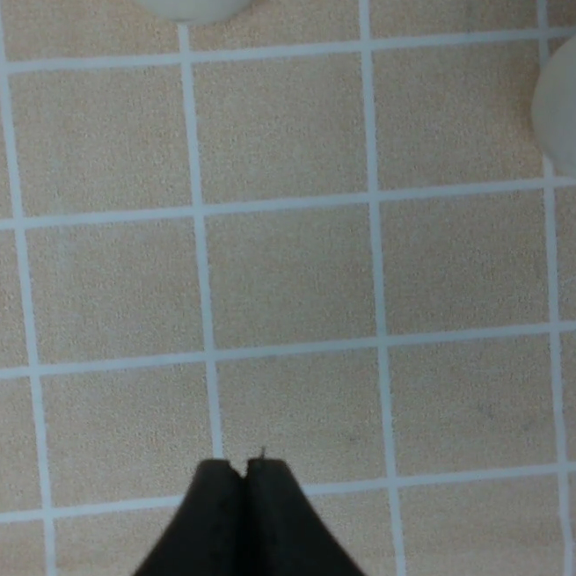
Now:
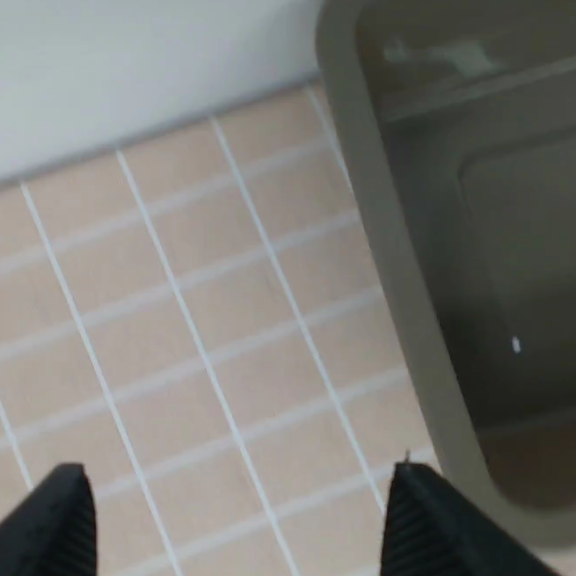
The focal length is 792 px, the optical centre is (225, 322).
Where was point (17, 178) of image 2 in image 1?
out of view
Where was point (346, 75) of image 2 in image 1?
out of view
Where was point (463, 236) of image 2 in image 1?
out of view
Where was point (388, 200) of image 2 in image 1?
out of view
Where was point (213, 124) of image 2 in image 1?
out of view
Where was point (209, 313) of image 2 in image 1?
out of view
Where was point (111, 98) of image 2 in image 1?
out of view
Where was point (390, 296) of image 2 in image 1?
out of view
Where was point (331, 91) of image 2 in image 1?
out of view
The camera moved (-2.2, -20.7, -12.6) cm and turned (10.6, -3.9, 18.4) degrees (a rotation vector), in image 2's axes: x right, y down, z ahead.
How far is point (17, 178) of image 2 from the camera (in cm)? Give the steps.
Same point in image 1: out of view, so can't triangulate
Depth by eye ≈ 37.1 cm
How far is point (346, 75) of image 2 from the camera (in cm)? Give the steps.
Same point in image 1: out of view, so can't triangulate
Depth by eye ≈ 28.0 cm
